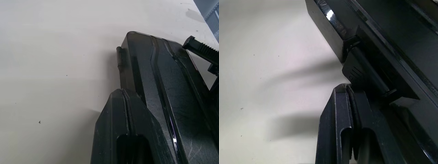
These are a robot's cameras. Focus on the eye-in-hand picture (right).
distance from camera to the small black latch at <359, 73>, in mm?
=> 81 mm
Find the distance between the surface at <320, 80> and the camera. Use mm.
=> 107 mm
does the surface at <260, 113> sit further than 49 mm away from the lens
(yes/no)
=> yes
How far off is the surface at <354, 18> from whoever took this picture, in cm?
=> 7.5 cm
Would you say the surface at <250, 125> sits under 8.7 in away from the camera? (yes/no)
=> yes
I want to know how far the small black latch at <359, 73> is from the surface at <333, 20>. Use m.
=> 0.038 m
